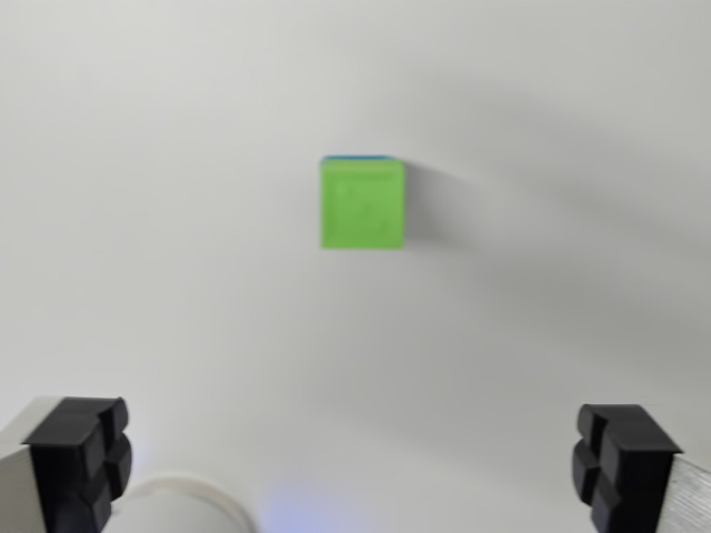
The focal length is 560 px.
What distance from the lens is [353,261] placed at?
477 mm

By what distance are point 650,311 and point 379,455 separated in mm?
274

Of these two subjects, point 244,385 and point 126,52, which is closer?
point 126,52

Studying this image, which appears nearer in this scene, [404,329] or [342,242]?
[342,242]

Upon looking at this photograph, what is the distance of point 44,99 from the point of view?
44.2 cm

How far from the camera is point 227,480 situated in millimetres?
537

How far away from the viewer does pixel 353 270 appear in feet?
1.571

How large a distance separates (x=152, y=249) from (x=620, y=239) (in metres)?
0.391

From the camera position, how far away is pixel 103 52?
0.432 m

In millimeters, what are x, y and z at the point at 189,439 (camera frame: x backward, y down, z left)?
(-524, 158, 162)

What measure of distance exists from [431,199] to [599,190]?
0.445 feet

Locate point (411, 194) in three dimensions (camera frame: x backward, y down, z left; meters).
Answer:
(-0.461, -0.060, -0.039)

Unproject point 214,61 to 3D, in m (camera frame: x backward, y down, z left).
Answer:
(-0.434, -0.159, 0.115)

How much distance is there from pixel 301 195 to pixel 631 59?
275 millimetres

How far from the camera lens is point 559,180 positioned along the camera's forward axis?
17.99 inches

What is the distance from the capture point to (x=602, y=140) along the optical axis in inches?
17.65

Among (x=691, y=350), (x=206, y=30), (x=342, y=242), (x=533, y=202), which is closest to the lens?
(x=342, y=242)

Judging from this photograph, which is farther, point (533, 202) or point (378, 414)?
point (378, 414)

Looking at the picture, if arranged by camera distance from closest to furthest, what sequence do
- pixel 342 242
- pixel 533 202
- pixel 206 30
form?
1. pixel 342 242
2. pixel 206 30
3. pixel 533 202

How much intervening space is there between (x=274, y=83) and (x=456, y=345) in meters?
0.267

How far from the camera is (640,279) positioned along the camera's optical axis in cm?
47.9

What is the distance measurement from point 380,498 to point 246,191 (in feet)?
1.035

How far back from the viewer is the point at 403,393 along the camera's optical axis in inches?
20.12
